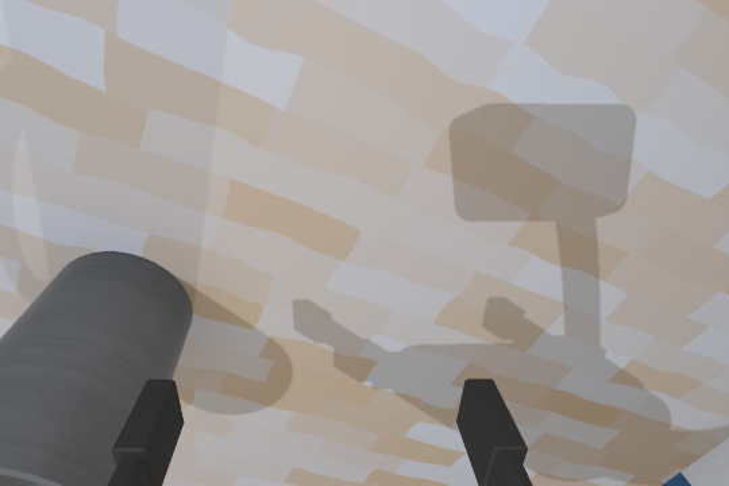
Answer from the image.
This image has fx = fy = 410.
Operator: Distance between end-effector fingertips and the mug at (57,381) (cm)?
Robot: 8.1 cm
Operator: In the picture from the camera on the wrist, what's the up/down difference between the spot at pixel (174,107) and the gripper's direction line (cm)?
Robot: 7.3 cm up
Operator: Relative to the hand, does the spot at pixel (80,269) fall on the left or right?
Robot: left
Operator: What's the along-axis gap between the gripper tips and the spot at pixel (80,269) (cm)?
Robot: 6.4 cm
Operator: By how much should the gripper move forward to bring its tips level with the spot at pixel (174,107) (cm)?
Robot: 7.5 cm
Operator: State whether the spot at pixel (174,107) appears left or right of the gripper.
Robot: left
